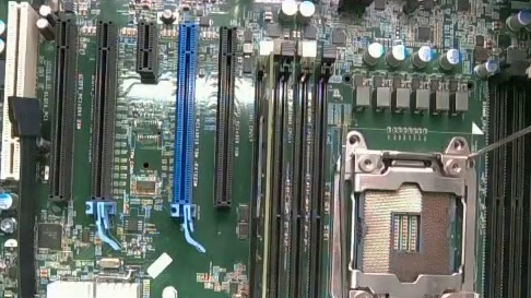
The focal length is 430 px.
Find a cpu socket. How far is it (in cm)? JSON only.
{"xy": [402, 227], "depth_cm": 22.3}
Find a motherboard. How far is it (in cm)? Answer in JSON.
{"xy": [267, 118], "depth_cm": 22.1}
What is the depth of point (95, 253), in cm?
21.9
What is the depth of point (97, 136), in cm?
21.2
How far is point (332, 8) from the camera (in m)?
0.226
